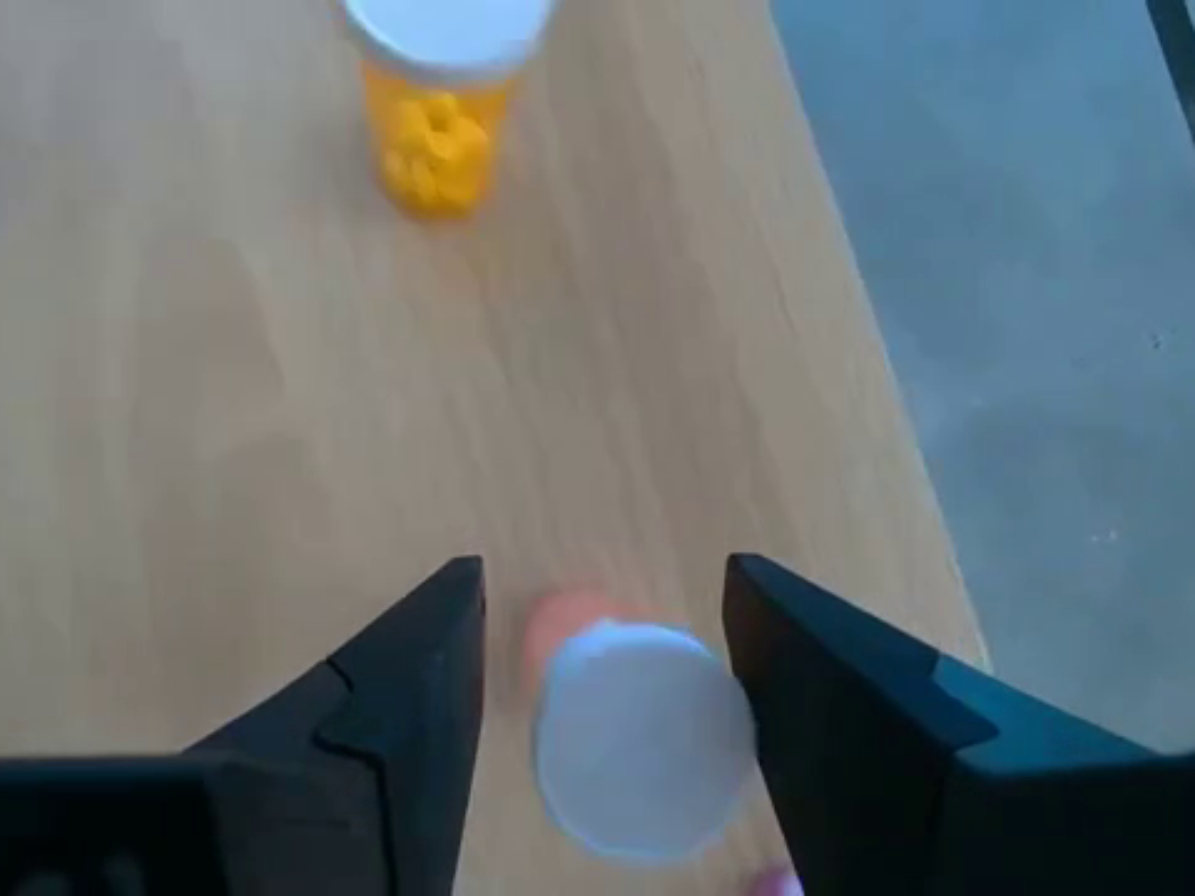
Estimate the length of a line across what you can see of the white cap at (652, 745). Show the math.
Actual span: about 2.6 cm
Opposite edges: (536, 722), (753, 766)
Apparent span = sqrt((753 - 536)^2 + (766 - 722)^2) = 221 px
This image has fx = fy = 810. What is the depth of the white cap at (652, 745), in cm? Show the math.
Depth = focal length * actual span / apparent span = 810 * 2.6 / 221 = 9.5 cm
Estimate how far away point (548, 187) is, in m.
0.158
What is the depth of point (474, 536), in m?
0.154
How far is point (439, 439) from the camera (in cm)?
15.4
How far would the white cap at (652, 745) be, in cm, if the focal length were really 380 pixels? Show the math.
Depth = focal length * actual span / apparent span = 380 * 2.6 / 221 = 4.5 cm
